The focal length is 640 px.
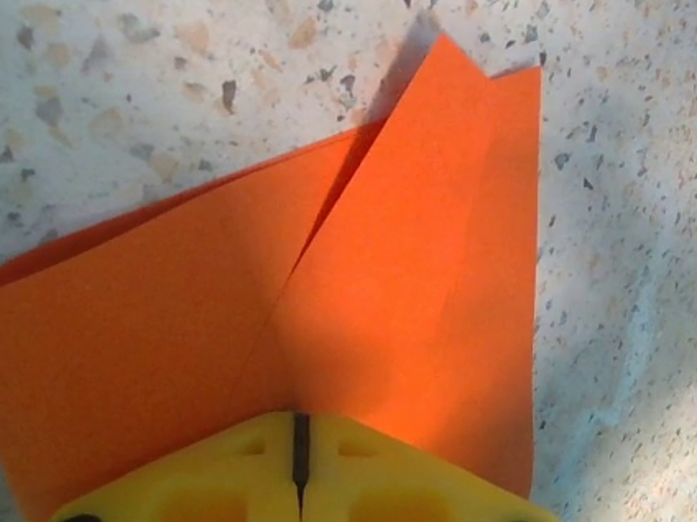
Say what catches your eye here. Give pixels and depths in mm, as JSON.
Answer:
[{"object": "creased orange paper", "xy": [262, 312], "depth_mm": 84}]

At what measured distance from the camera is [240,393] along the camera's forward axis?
85 millimetres

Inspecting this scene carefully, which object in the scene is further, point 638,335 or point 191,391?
point 638,335

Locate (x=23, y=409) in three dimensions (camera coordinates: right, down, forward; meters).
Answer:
(-0.035, 0.016, 0.067)

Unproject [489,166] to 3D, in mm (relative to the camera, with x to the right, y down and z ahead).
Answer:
(22, -15, 104)

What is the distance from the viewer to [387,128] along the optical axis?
0.088 meters

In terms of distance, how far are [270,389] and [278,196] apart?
0.090ft

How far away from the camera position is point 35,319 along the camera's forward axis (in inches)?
2.54

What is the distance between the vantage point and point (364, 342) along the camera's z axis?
0.098 meters

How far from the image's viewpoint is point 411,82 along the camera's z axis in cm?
8.8

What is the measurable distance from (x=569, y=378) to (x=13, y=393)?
119 mm

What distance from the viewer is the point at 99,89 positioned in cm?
6.2

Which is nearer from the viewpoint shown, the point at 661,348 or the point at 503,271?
the point at 503,271

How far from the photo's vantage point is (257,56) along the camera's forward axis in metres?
0.072

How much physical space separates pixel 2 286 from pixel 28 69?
0.071ft

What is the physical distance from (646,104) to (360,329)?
8.2 centimetres

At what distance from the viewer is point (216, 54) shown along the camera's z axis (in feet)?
0.226

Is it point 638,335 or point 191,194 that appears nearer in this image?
point 191,194
